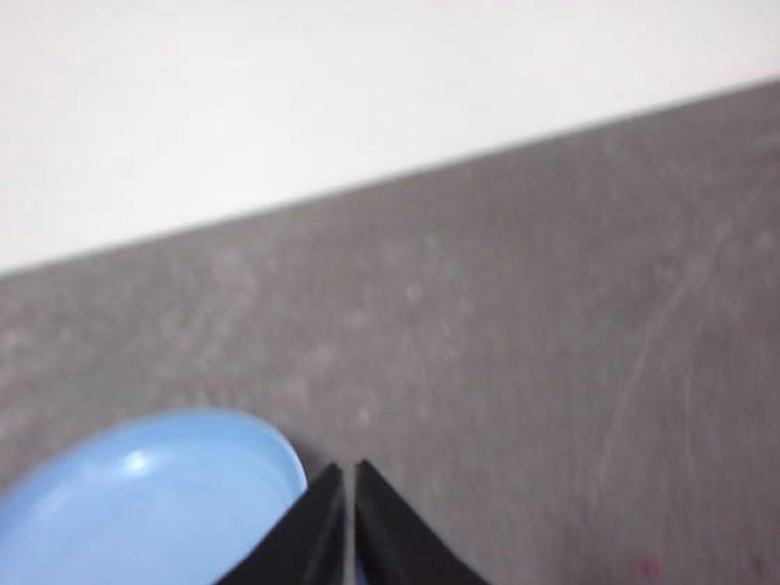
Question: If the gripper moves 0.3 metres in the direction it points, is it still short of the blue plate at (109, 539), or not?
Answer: Nope.

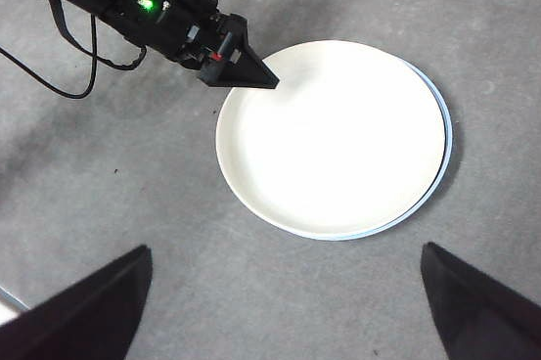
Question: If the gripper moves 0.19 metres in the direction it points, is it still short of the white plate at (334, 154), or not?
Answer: Yep.

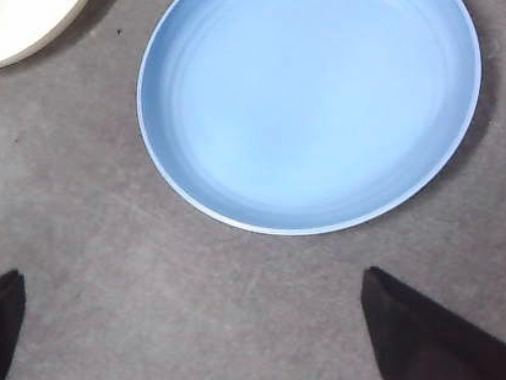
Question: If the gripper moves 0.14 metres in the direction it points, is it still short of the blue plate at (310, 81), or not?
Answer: Yep.

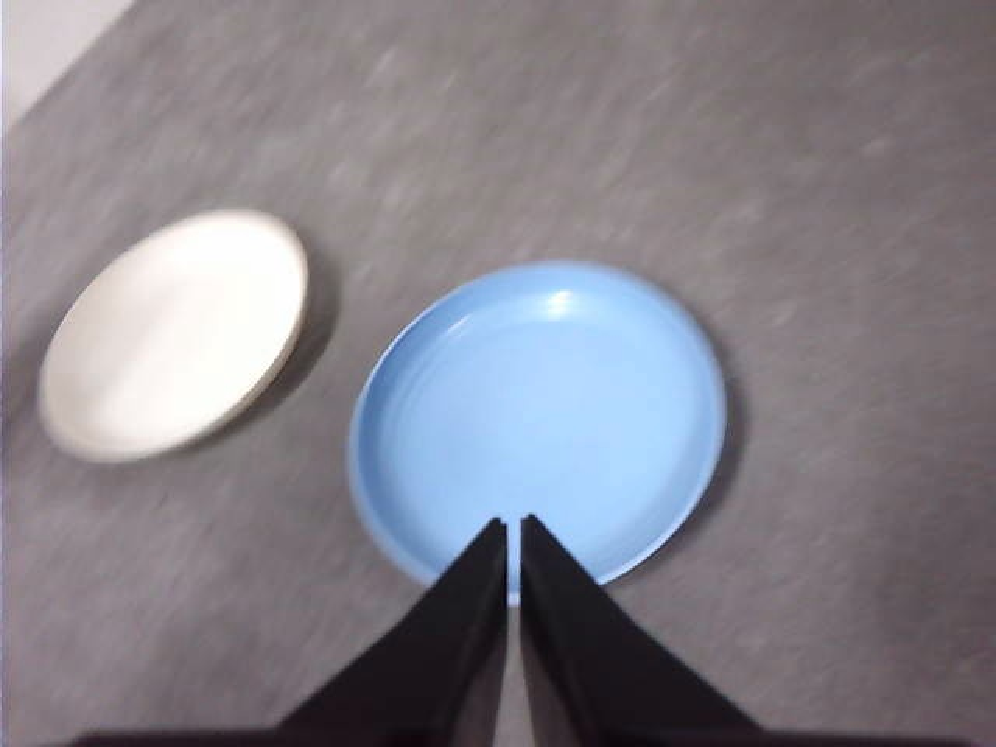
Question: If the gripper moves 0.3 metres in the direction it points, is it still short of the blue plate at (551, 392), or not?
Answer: Nope.

